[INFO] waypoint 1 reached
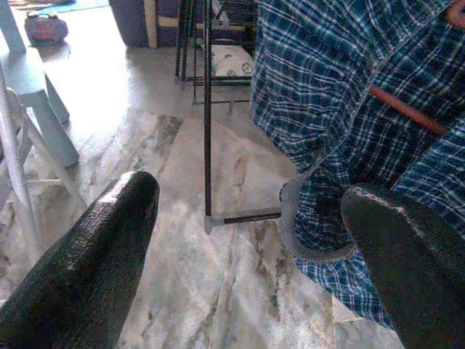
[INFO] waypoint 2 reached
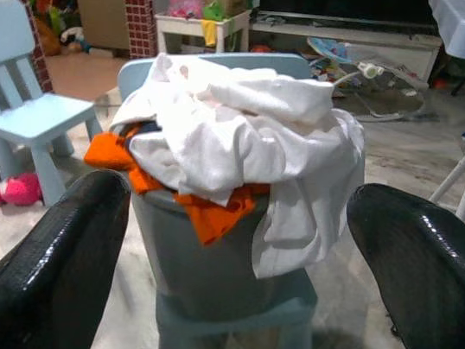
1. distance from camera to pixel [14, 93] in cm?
134.2 centimetres
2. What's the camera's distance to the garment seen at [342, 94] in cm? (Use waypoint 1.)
23.3 centimetres
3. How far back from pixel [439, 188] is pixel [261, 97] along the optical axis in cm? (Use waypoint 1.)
8.9 centimetres
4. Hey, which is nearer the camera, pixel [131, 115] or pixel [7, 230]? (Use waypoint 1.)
pixel [7, 230]
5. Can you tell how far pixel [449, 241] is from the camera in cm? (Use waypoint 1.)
6.6 centimetres
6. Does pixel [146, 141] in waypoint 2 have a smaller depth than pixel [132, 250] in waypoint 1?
no
